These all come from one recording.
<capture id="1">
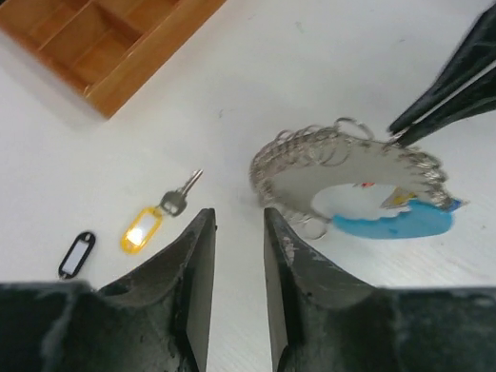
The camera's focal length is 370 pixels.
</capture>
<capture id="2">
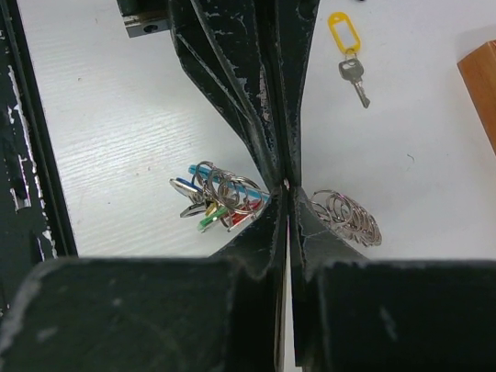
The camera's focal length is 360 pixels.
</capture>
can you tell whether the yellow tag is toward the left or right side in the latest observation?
right
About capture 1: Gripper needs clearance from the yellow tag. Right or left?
right
